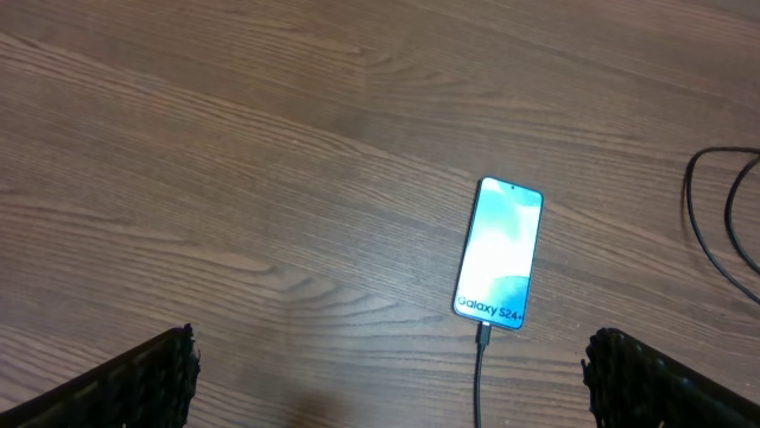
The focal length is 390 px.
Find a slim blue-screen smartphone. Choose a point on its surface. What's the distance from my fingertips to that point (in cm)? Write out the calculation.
Where the fingertips would meet: at (377, 351), depth ≈ 9.5 cm
Slim blue-screen smartphone: at (501, 252), depth ≈ 41.7 cm
Ahead = object depth − fingertip depth = 41.7 − 9.5 = 32.2 cm
Right of the fingertips ≈ 13.1 cm
Down from the fingertips ≈ 0.7 cm
Distance = √(ahead² + right² + down²) = √(32.2² + 13.1² + 0.7²) = 34.8 cm
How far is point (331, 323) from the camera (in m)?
0.39
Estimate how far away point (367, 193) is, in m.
0.43
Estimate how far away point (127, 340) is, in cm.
36.0
